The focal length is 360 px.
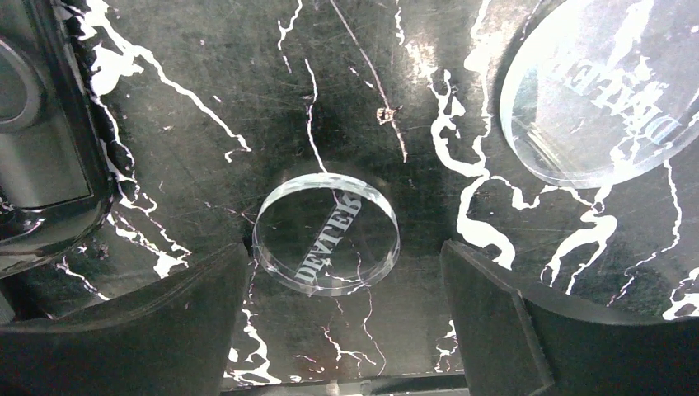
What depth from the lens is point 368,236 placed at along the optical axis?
0.471ft

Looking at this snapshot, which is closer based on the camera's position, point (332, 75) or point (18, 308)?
point (332, 75)

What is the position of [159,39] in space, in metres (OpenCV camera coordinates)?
(-0.056, -0.048, 0.104)

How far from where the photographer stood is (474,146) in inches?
4.89

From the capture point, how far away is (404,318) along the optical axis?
0.592 ft

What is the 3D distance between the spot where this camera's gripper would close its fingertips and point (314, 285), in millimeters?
26

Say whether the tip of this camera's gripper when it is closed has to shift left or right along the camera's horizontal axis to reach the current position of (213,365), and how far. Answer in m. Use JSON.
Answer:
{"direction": "left", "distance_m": 0.041}

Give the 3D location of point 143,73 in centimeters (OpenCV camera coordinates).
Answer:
(-6.4, -4.0, 11.0)

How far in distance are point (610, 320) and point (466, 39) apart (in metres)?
0.08

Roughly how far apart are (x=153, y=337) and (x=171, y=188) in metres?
0.07

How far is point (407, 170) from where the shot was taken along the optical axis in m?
0.13

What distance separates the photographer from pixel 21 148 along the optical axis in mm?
102

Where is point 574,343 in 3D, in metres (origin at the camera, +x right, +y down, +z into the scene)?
(0.040, 0.025, 0.063)

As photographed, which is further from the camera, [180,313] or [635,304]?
[635,304]

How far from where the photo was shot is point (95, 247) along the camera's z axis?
15.4 centimetres

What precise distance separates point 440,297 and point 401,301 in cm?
1.9

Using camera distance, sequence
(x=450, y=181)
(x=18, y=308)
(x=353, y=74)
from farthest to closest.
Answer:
(x=18, y=308), (x=450, y=181), (x=353, y=74)

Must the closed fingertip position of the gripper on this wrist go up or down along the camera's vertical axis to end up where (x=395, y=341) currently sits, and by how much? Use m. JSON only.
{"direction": "down", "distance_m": 0.056}

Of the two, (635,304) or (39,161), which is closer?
(39,161)

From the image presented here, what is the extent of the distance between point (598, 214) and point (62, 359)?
16.8 centimetres

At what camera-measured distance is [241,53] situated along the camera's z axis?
0.11 meters

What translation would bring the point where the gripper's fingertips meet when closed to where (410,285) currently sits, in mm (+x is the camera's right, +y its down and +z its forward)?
(30, 20, 17)

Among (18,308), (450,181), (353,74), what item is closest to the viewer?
(353,74)

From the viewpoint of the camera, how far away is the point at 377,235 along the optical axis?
143mm

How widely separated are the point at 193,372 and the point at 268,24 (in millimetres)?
99

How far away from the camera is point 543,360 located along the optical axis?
7.3 centimetres

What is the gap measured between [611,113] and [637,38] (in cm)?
2.2
